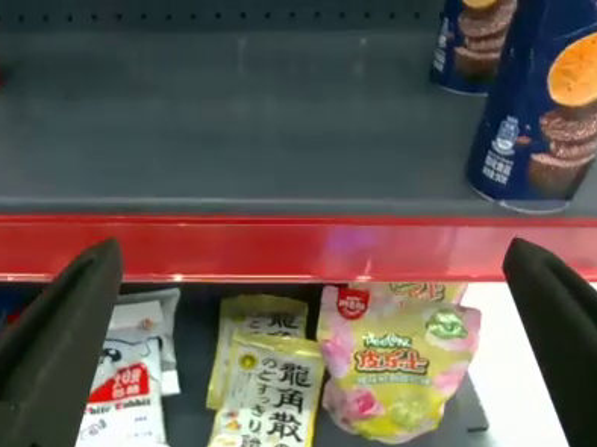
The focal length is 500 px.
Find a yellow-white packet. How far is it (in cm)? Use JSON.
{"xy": [262, 437], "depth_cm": 63.0}
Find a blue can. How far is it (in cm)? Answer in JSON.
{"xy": [582, 43], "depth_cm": 23.0}
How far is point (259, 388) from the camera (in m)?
0.676
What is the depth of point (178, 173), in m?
0.316
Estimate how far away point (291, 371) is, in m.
0.696
